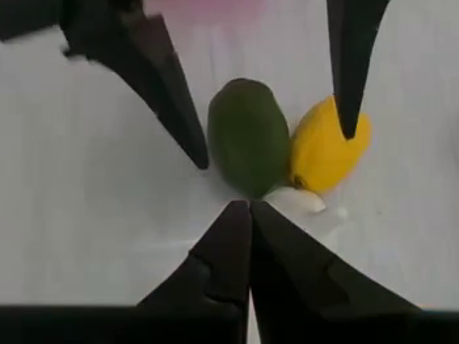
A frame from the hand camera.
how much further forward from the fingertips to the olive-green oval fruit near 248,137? Still 5.6 inches.
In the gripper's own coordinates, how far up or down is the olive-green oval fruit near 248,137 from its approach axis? Go 1.2 inches down.
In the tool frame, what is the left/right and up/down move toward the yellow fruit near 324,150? Move the gripper 2.3 inches right and 1.6 inches down.
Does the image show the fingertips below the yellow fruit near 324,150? Yes.
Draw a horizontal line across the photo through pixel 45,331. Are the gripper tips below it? No.
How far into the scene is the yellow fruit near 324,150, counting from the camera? I'd estimate 10.2 inches.
